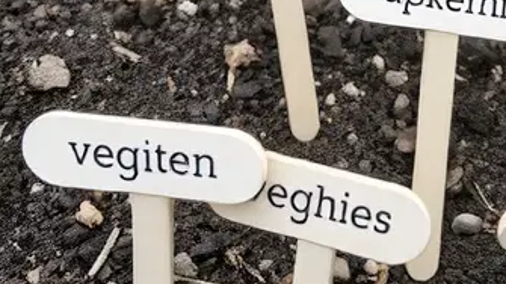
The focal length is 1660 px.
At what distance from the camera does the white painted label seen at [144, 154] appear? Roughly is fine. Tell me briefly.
Around 41 cm.

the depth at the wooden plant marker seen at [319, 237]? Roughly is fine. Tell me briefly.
The wooden plant marker seen at [319, 237] sits about 41 cm away.

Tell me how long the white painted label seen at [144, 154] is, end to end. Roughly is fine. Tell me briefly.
I'd say 6 cm.

